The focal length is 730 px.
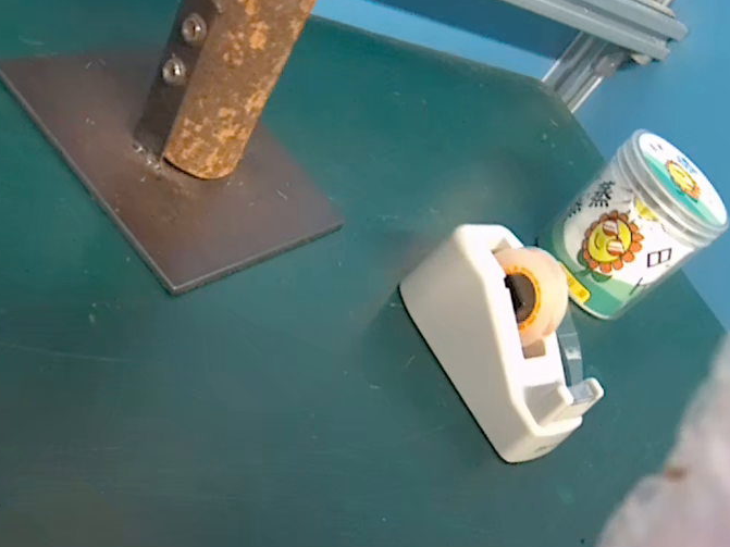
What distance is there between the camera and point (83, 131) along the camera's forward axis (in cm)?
33.2

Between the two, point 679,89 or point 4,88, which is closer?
point 4,88

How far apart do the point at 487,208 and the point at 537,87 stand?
0.751ft

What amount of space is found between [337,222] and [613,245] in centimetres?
18.7

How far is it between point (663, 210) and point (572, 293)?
2.71 inches

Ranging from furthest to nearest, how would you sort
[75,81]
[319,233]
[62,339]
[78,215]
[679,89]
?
[679,89] → [319,233] → [75,81] → [78,215] → [62,339]

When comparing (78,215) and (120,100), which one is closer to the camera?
(78,215)

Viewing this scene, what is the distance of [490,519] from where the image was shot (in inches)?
13.01

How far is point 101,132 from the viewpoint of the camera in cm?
33.9

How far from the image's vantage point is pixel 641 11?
0.703 m

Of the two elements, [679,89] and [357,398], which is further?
[679,89]

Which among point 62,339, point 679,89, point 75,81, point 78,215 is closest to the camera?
point 62,339

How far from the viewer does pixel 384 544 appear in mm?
286

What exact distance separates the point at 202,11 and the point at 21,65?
93 mm

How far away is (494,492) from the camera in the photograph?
1.124 ft

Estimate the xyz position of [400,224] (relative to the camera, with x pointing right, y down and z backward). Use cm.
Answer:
(1.7, -2.3, -43.7)

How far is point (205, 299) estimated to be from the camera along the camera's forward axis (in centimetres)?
31.4

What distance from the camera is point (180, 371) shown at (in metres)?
0.282

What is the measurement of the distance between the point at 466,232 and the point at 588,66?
426 millimetres

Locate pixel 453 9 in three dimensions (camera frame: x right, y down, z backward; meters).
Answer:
(0.063, -0.191, -0.649)

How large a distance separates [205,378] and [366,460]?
0.253ft

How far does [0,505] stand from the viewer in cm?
20.9

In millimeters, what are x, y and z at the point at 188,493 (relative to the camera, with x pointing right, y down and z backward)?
(-64, 74, -249)
